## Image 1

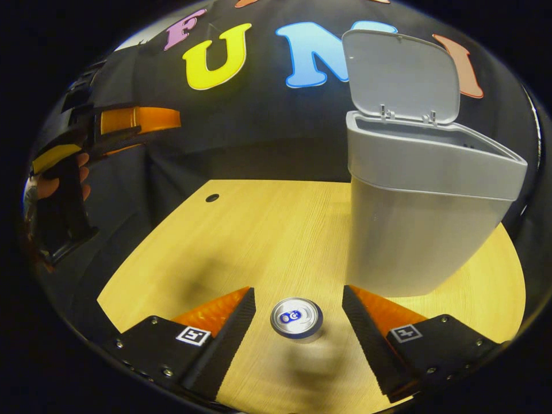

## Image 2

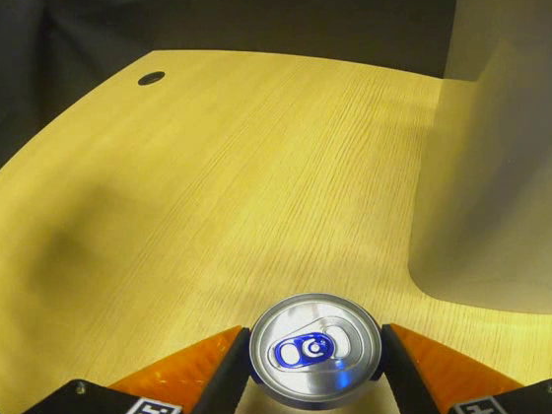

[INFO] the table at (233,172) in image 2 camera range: 347 millimetres
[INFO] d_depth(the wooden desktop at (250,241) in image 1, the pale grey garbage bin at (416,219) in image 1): 304 millimetres
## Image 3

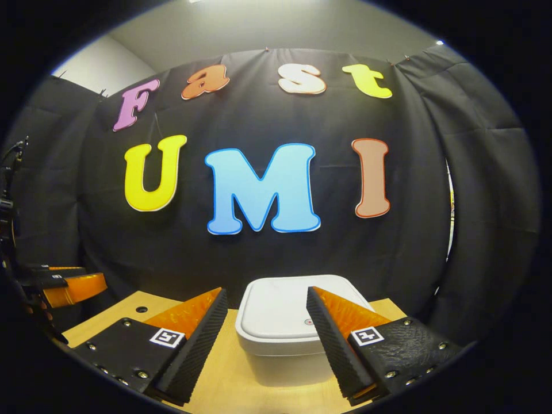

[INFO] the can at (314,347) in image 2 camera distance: 119 millimetres
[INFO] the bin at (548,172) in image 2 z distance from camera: 105 millimetres
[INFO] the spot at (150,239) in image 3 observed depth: 560 millimetres
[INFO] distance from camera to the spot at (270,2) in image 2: 435 millimetres
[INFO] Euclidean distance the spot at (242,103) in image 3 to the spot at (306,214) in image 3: 485 millimetres
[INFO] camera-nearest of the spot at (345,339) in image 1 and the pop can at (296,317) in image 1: the pop can at (296,317) in image 1
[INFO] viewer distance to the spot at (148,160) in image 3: 544 millimetres
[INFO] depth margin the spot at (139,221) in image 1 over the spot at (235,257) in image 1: 393 millimetres
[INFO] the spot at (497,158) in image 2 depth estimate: 123 millimetres
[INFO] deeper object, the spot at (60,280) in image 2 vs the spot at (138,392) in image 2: the spot at (60,280) in image 2
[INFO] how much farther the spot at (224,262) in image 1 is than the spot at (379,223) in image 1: 236 millimetres
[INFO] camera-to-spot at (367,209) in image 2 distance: 293 millimetres
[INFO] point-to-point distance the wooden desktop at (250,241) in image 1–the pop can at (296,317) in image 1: 311 millimetres
